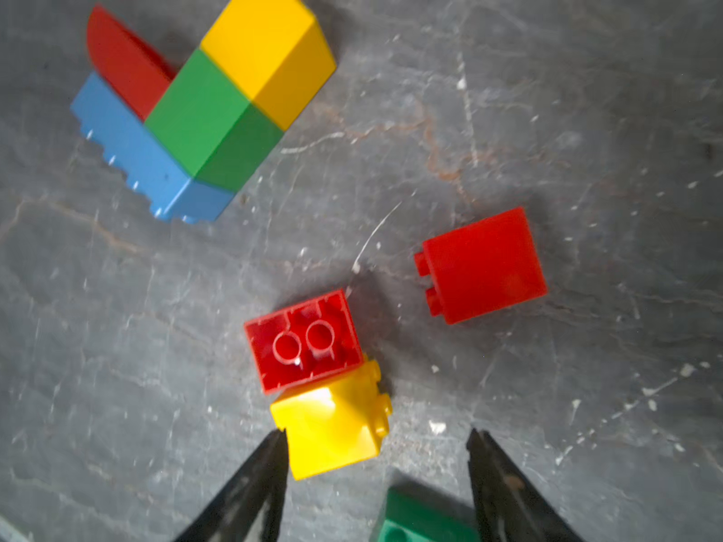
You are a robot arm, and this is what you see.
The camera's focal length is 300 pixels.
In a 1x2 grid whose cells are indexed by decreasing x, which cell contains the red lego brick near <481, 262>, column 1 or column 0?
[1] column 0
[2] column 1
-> 1
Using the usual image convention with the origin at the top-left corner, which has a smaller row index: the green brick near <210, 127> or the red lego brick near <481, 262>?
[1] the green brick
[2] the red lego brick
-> 1
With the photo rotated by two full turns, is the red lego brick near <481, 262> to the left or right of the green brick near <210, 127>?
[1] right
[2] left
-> 1
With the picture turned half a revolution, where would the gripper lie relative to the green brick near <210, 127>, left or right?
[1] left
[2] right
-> 1
